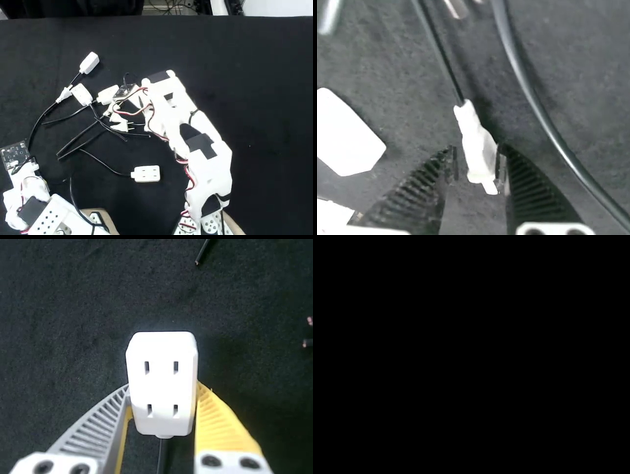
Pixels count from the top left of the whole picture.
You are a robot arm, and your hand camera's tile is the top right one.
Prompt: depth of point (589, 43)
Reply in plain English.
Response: The camera sees point (589, 43) at a depth of 9.6 centimeters.

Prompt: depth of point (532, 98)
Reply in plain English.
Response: The camera sees point (532, 98) at a depth of 10.9 centimeters.

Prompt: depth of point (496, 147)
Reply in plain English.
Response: The camera sees point (496, 147) at a depth of 13.1 centimeters.

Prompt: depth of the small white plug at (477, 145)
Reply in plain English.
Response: The camera sees the small white plug at (477, 145) at a depth of 11.8 centimeters.

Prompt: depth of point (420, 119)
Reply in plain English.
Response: The camera sees point (420, 119) at a depth of 13.4 centimeters.

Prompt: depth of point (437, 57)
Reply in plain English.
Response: The camera sees point (437, 57) at a depth of 11.0 centimeters.

